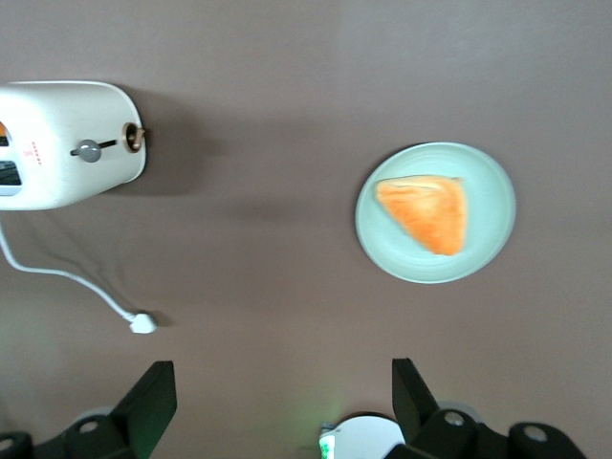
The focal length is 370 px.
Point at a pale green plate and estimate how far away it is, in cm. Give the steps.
Pixel: (387, 244)
Edges: (356, 212), (514, 212)
Size in pixels = 514 - 356 = 158 px
True size ≈ 20.9 cm
Depth = focal length × true size / size in pixels = 370 × 20.9 / 158 = 48.9 cm
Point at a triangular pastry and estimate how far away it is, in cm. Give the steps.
Pixel: (427, 205)
Edges: (389, 215), (466, 215)
Size in pixels = 466 - 389 = 77 px
True size ≈ 10.0 cm
Depth = focal length × true size / size in pixels = 370 × 10.0 / 77 = 48.1 cm
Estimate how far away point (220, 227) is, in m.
0.559
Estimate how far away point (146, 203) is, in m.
0.560
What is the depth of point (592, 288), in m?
0.522
